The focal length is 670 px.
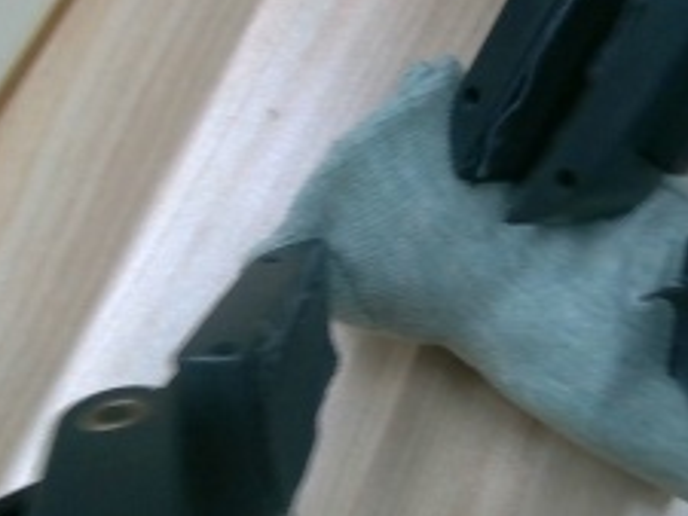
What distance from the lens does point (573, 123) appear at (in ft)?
0.287

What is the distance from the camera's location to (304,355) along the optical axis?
0.279 feet

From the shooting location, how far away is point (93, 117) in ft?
0.529

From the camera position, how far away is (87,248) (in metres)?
0.149

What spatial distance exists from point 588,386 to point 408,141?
1.72 inches

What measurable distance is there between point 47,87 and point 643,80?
0.447 feet

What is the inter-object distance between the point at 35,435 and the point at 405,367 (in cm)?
7.2

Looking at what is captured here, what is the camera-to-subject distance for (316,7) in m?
0.162

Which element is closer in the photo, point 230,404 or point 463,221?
point 230,404

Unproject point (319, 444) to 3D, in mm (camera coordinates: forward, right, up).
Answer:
(124, -4, -35)

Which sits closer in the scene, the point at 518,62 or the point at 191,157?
the point at 518,62

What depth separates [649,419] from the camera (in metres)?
0.087

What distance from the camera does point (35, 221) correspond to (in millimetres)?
154

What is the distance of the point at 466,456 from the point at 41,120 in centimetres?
12.0

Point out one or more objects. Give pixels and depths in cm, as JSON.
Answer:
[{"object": "grey-green sock", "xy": [530, 300], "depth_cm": 10.1}]

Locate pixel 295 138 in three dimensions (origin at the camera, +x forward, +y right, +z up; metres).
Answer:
(0.150, -0.010, 0.026)

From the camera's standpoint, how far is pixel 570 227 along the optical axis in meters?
0.095

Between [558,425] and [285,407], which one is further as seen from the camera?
[558,425]
